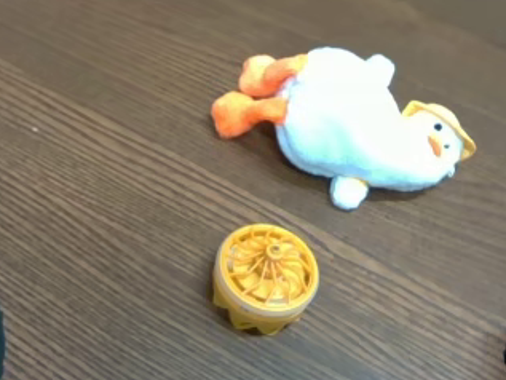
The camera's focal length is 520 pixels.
Q1. Not the length, the width: how wide is the yellow round toy (m)? A rough figure will do. Answer in JSON.
A1. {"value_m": 0.05}

Q2. If I drew a straight line from the white plush duck near (361,144) to the yellow round toy near (265,264), how long would it be (m)? A rough figure will do. Answer in JSON.
A2. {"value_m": 0.10}

Q3. Guess how far the yellow round toy is from the lens. Use m. A rough figure will do. Answer in JSON.
A3. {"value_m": 0.25}

